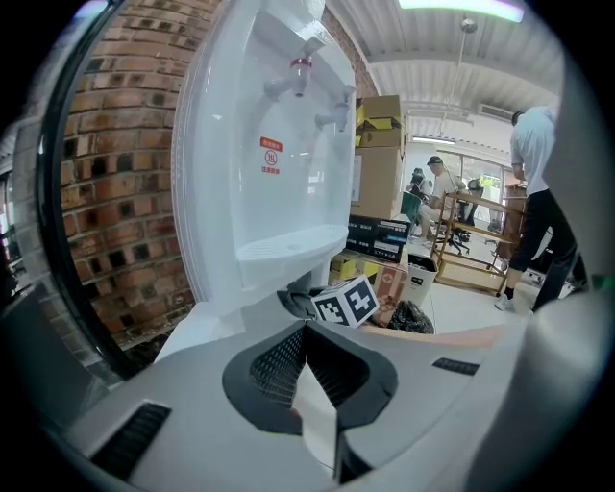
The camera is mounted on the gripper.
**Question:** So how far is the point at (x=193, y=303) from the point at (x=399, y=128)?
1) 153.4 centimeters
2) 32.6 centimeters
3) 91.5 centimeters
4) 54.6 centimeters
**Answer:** 3)

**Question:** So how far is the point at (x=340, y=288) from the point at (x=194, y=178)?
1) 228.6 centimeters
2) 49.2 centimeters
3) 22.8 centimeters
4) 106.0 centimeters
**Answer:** 3)

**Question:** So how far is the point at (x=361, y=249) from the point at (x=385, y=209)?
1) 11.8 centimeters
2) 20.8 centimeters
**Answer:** 2)

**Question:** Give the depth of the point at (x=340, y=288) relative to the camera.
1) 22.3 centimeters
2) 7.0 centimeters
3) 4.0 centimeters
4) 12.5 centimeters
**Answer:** 1)

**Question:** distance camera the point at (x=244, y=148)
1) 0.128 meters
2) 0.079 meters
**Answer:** 1)

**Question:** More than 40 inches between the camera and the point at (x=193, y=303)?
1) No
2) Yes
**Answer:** 1)

